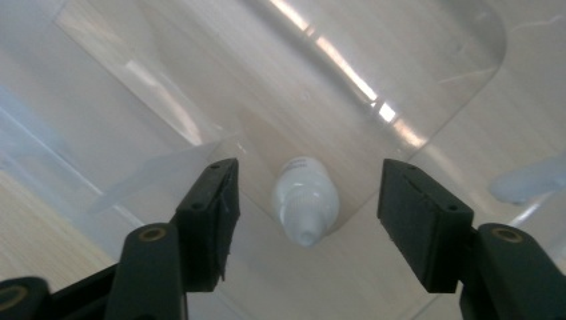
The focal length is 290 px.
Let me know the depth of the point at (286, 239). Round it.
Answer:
The camera is 0.19m from the point at (286, 239).
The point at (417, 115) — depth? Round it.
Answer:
Looks like 0.17m.
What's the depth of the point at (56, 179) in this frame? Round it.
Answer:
Looks like 0.19m.
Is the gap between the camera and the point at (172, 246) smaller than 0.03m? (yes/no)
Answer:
No.
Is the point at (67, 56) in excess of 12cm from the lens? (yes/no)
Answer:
Yes.
